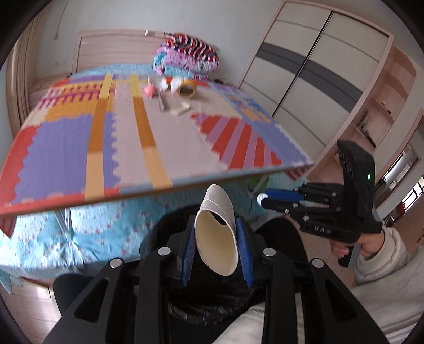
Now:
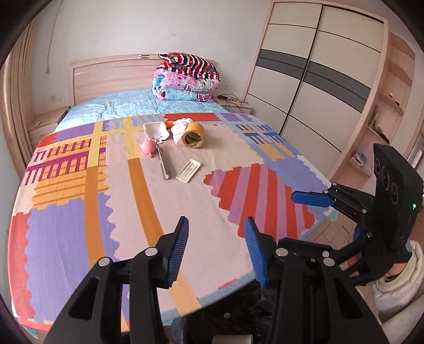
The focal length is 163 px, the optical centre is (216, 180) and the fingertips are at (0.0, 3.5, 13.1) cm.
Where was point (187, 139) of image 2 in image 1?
[182, 91]
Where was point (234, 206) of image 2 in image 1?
[211, 135]
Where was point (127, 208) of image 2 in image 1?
[129, 124]
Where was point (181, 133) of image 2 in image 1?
[178, 86]
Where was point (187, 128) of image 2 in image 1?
[183, 83]
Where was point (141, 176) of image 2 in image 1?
[143, 107]
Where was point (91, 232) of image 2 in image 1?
[95, 135]
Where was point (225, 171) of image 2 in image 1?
[208, 115]
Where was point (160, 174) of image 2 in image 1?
[157, 108]
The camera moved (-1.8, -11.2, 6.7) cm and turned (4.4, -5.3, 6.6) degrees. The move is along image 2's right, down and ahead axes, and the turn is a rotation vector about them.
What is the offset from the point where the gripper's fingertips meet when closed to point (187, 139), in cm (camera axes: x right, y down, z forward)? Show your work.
Same point in image 1: (182, 91)
Lens distortion: too large to triangulate
Depth by eye ≈ 35.7 cm
Right of the camera ≈ -6.7 cm
Down from the camera ≈ -9.5 cm
Offset = (right, down, depth) − fingertips = (-6.7, -9.5, 35.7) − (0.0, 3.5, 13.1) = (-6.7, -13.0, 22.6) cm
Between the fingers? no
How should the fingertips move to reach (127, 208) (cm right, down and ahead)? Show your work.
Same point in image 1: (129, 124)
Lens distortion: too large to triangulate
Depth by eye ≈ 21.2 cm
Right of the camera ≈ -13.1 cm
Down from the camera ≈ 4.1 cm
Offset = (right, down, depth) − fingertips = (-13.1, 4.1, 21.2) − (0.0, 3.5, 13.1) = (-13.1, 0.6, 8.1) cm
Between the fingers? no
